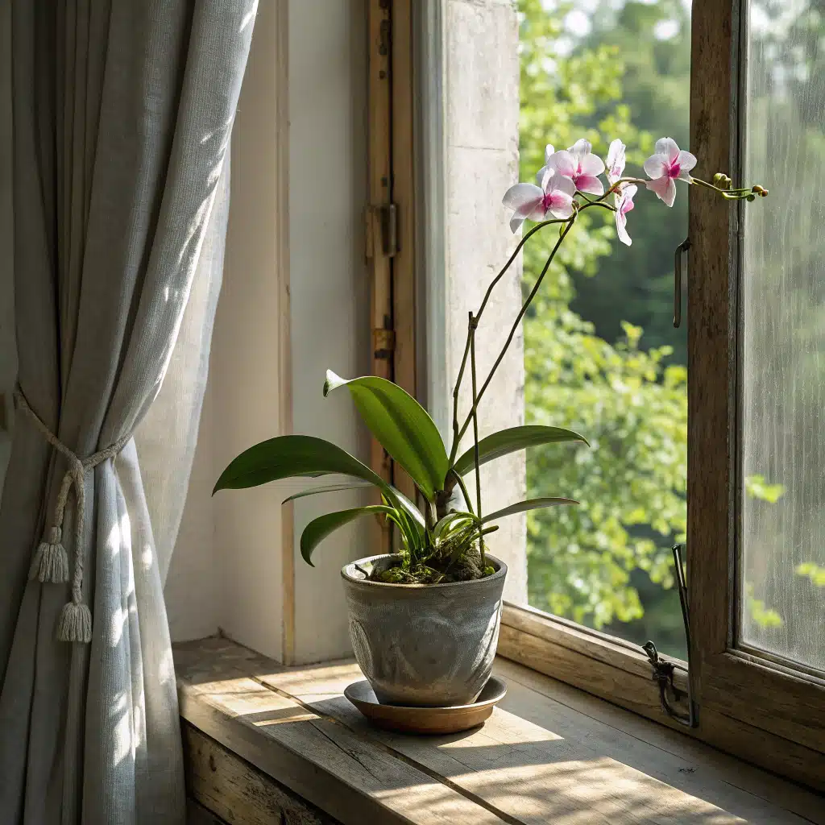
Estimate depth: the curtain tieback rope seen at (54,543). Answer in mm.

1466 mm from the camera.

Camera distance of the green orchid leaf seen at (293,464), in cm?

It's roughly 139.2 cm from the lens.

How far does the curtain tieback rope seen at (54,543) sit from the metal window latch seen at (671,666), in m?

Best guess: 0.600 m.

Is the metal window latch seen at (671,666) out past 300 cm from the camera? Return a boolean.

false

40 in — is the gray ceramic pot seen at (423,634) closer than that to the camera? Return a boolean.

false

